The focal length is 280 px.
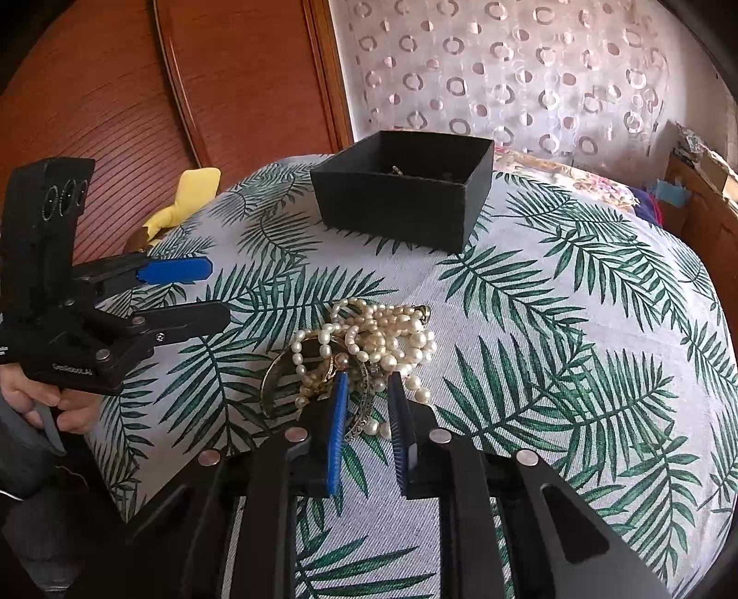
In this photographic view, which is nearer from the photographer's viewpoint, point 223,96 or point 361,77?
point 223,96

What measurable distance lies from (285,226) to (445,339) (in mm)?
196

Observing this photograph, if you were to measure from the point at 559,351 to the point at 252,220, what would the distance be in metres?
0.311

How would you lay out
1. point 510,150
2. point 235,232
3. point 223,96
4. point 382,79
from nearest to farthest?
1. point 235,232
2. point 223,96
3. point 510,150
4. point 382,79

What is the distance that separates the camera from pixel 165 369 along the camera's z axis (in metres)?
0.168

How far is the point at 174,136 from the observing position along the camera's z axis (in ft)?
2.016

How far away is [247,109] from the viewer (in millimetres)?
776

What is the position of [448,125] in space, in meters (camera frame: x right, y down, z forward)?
(0.587, -1.350, 1.684)

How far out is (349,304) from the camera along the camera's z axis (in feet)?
0.587

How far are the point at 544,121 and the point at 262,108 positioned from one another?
5.584ft

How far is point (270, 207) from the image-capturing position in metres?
0.305

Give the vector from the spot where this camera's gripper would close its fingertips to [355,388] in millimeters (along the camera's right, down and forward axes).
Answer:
(-7, 2, 8)

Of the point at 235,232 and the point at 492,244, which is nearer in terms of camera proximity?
the point at 492,244

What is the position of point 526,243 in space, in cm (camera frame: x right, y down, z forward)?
(12.6, -5.3, 19.7)

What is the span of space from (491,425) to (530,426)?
2.0 cm

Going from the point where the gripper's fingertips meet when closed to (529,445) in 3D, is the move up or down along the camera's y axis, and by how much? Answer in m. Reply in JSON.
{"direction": "down", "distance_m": 0.026}

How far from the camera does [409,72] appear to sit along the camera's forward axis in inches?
58.37

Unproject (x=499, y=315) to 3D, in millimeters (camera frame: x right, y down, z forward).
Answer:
(79, 3, 158)

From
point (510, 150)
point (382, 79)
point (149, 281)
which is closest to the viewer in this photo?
point (149, 281)

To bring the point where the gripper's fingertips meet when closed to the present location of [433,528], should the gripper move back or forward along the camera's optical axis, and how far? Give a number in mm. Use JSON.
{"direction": "back", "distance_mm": 38}

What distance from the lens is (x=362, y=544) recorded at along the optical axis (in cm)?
9.0

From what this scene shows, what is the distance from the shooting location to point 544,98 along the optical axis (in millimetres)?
1164

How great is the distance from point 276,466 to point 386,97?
92.96 inches

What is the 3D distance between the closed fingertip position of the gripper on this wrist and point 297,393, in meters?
0.043

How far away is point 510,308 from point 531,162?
1.234m

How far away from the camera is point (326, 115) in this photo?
1.124 meters

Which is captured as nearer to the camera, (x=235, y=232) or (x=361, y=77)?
(x=235, y=232)
